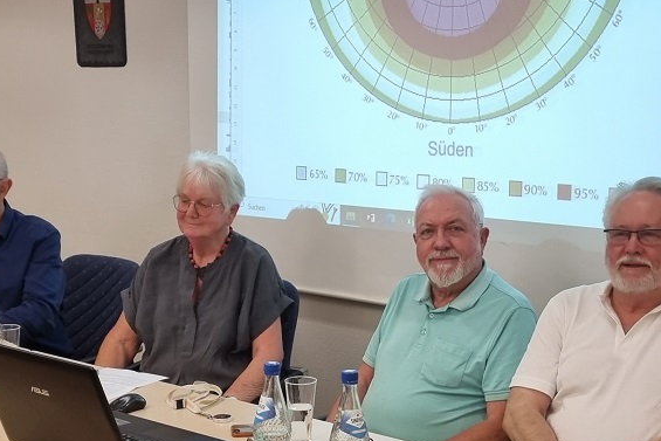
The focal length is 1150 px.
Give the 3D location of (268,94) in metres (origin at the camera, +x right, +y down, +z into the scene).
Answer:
(-0.21, -0.42, 3.82)

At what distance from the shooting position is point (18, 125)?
190 inches

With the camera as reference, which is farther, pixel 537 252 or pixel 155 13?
pixel 155 13

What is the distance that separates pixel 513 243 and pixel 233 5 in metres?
1.30

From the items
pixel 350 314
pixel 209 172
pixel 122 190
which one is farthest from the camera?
pixel 122 190

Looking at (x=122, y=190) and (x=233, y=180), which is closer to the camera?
(x=233, y=180)

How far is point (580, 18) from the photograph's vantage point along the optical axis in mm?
3118

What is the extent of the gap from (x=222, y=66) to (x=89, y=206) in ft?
3.37

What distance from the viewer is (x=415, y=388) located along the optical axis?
2.83 meters

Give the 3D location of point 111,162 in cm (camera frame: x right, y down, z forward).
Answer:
(-86, -23, 450)

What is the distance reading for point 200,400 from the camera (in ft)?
8.50

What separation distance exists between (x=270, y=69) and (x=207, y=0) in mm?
375

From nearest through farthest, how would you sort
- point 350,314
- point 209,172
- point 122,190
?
point 209,172
point 350,314
point 122,190

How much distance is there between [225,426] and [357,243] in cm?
131

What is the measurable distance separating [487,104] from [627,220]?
84 centimetres

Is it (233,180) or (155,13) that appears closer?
(233,180)

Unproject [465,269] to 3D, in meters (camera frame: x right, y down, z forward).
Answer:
(0.33, 0.12, 2.82)

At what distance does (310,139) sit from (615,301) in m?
1.38

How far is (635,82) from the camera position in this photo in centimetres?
303

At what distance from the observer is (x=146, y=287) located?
321cm

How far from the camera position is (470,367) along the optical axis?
2777 mm

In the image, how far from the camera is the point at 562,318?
8.69ft

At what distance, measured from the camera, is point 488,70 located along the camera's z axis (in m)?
3.31
